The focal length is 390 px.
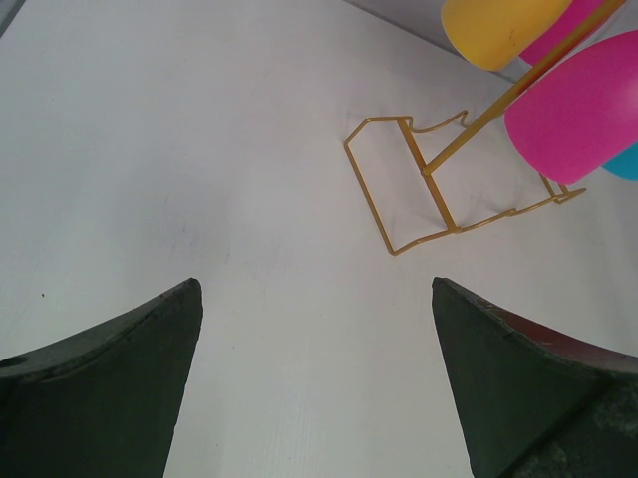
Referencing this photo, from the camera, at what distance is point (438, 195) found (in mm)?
436

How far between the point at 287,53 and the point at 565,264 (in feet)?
1.593

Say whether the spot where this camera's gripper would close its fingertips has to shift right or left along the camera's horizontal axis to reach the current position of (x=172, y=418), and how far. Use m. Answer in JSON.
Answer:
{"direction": "left", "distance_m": 0.044}

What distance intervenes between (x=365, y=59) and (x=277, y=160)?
0.772 feet

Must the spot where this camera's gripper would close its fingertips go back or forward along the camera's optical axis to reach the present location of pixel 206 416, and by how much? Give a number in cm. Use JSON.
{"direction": "forward", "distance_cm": 16.3}

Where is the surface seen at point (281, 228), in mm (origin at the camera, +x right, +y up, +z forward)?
(-41, 11, 399)

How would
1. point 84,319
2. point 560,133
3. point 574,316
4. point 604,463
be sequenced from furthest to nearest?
point 574,316
point 84,319
point 560,133
point 604,463

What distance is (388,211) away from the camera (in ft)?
1.514

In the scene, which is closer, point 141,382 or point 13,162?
point 141,382

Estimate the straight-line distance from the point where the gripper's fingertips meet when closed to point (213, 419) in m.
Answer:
0.225

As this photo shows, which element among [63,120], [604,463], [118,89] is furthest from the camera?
[118,89]

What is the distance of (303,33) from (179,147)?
0.255 meters

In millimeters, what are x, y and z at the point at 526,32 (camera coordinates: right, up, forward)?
(161, 164, 302)

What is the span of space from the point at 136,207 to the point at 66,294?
9.2 centimetres

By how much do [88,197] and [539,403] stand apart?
0.366 meters

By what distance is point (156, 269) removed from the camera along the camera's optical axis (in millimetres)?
338

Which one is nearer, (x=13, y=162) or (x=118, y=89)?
(x=13, y=162)

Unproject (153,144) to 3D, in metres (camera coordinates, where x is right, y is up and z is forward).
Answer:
(-0.165, 0.093, 0.378)

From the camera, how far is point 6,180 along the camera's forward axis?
0.317 meters

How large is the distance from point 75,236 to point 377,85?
414mm

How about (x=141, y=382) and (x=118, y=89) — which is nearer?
(x=141, y=382)

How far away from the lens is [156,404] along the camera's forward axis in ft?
0.348

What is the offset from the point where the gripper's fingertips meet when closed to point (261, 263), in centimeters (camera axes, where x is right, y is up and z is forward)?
(-5.6, -0.4, 22.8)

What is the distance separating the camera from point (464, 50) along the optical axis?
1.077 feet

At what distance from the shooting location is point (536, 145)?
290 millimetres

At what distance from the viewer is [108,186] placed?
0.347 m

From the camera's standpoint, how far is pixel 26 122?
339 mm
